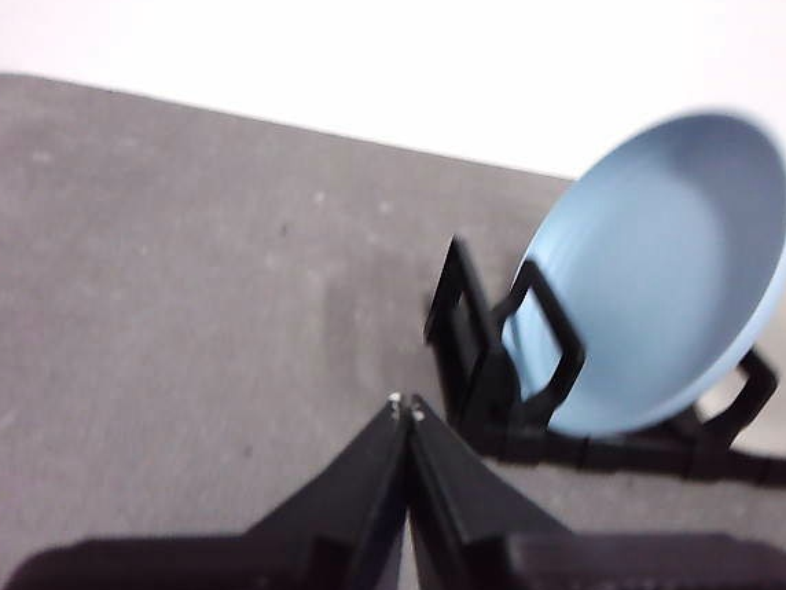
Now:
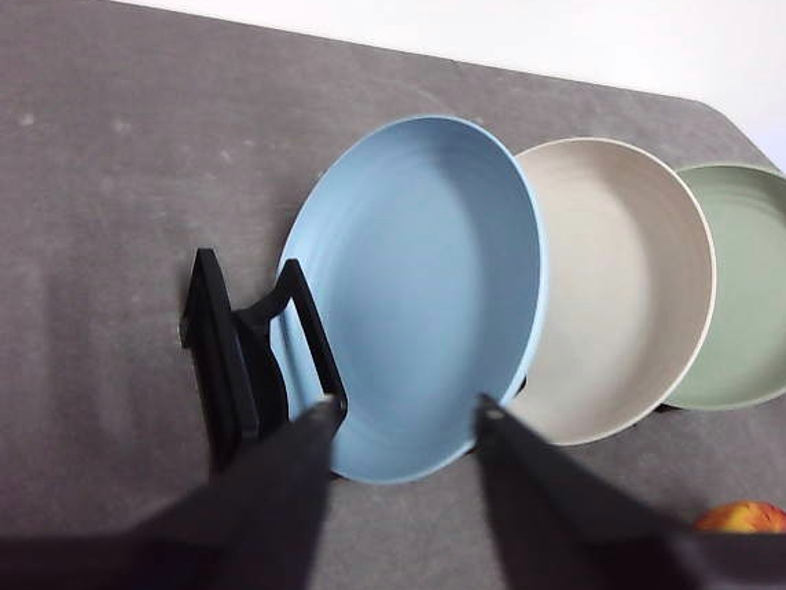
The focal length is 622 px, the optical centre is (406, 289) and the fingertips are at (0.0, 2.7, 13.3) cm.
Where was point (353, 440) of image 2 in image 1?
[577, 406]
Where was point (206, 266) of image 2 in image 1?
[461, 251]
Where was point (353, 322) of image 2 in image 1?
[586, 318]
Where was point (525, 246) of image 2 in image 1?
[773, 213]
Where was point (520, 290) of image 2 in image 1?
[763, 255]
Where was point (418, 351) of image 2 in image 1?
[655, 327]
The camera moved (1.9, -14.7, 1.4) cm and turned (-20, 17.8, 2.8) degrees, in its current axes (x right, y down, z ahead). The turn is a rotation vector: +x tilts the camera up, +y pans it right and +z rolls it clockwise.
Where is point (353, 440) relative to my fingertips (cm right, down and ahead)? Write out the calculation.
Same point in image 1: (577, 406)
Lens distortion: small
Corrected for the turn = (577, 406) rotated by (20, -17.8, -2.8) degrees = (378, 181)
Parallax in y = 181 - 440 = -259 px
Pixels from centre = 181 - 289 = -108 px
Depth = (focal length * move down - pixels from centre * move ahead) / parallax = (622 * (-14.7) - (-108) * 1.4) / (-259) = (-9143.4 - (-151.2)) / (-259) = -8992.2 / (-259) = 34.7 cm
Right of the camera = (x - centre x) * depth / focal length = (353 - 406) * 34.7 / 622 = -3.0 cm
Down from the camera = (y - centre y) * depth / focal length = (440 - 289) * 34.7 / 622 = 8.4 cm
From the fingertips = (right, down, depth) - fingertips = (-3.0, 8.4, 34.7) - (0.0, 2.7, 13.3) = (-3.0, 5.7, 21.4) cm
Between the fingers? no
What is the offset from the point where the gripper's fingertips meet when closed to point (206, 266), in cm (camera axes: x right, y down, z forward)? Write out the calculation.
Same point in image 1: (461, 251)
Lens distortion: small
Corrected for the turn = (461, 251) rotated by (20, -17.8, -2.8) degrees = (251, 15)
Parallax in y = 15 - 266 = -251 px
Pixels from centre = 15 - 289 = -274 px
Depth = (focal length * move down - pixels from centre * move ahead) / parallax = (622 * (-14.7) - (-274) * 1.4) / (-251) = (-9143.4 - (-383.6)) / (-251) = -8759.8 / (-251) = 34.9 cm
Right of the camera = (x - centre x) * depth / focal length = (206 - 406) * 34.9 / 622 = -11.2 cm
Down from the camera = (y - centre y) * depth / focal length = (266 - 289) * 34.9 / 622 = -1.3 cm
From the fingertips = (right, down, depth) - fingertips = (-11.2, -1.3, 34.9) - (0.0, 2.7, 13.3) = (-11.2, -4.0, 21.6) cm
Between the fingers? no
